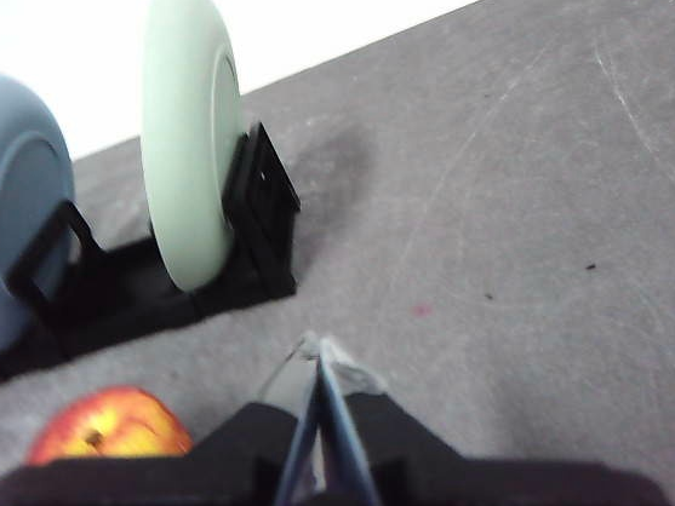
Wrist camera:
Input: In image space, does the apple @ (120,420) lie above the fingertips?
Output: No.
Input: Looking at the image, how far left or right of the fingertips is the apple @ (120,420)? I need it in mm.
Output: The sideways correction needed to align the end effector with the apple @ (120,420) is 87 millimetres left.
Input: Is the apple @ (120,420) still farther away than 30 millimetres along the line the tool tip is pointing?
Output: yes
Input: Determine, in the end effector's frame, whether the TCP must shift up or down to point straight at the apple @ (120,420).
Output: In the tool frame, pointing straight at the apple @ (120,420) requires the gripper to move down.
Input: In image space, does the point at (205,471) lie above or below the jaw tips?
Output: In the picture, the point at (205,471) is below the jaw tips.
